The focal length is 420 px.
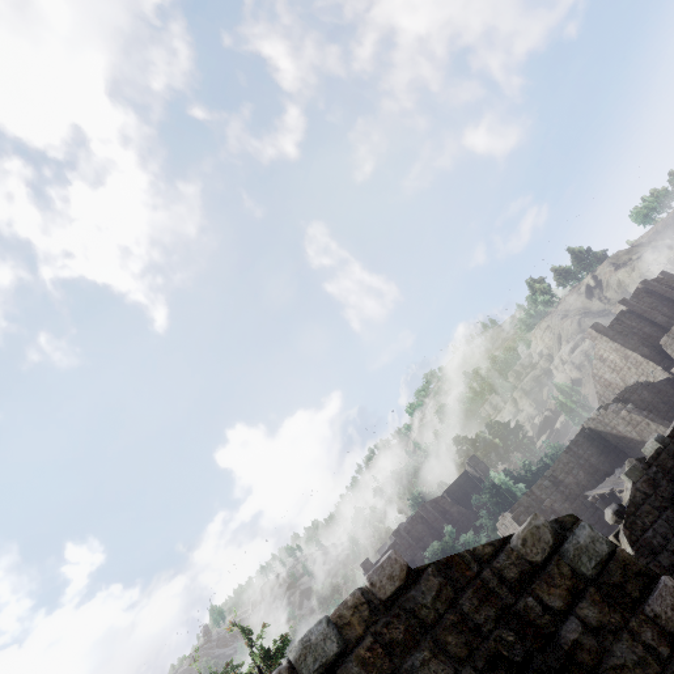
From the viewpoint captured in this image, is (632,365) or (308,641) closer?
(308,641)

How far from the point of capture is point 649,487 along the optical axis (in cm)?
1219

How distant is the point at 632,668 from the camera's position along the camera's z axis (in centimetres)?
521

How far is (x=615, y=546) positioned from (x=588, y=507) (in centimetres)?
2975

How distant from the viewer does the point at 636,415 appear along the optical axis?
29849 mm

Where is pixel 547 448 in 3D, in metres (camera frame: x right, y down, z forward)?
(34.17, 17.68, 70.84)

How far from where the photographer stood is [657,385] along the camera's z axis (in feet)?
119

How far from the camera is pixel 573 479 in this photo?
32.1 metres

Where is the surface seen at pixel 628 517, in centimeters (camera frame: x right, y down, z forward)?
(773, 472, 1178)

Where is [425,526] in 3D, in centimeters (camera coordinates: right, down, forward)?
(1041, 2206, 5155)

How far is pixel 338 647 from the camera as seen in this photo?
5.53 meters

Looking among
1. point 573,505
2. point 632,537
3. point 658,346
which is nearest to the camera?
point 632,537

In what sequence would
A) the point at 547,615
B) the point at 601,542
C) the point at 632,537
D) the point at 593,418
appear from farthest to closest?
the point at 593,418 > the point at 632,537 > the point at 601,542 > the point at 547,615

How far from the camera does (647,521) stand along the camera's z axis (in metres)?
11.7

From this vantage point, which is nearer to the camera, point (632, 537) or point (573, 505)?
point (632, 537)

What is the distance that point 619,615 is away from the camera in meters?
5.50

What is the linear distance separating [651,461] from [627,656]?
30.4 feet

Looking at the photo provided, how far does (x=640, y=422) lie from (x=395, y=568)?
103 ft

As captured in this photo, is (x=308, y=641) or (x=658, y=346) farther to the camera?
(x=658, y=346)

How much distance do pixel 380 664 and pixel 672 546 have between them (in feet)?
32.6

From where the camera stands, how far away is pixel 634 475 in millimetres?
12414

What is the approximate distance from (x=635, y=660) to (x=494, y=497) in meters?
43.4

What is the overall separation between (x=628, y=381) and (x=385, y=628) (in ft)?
145
